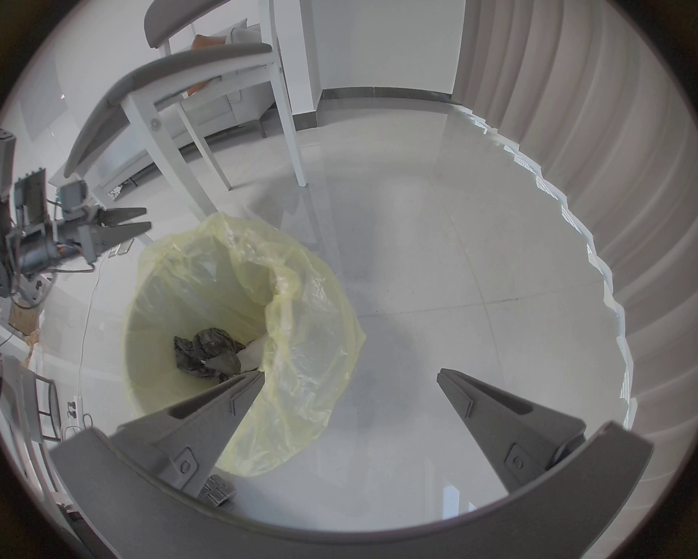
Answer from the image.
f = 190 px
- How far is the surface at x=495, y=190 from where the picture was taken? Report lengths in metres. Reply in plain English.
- About 0.566 m.
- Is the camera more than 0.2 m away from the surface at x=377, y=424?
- yes
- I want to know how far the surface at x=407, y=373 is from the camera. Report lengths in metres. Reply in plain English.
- The surface at x=407, y=373 sits about 0.325 m away.
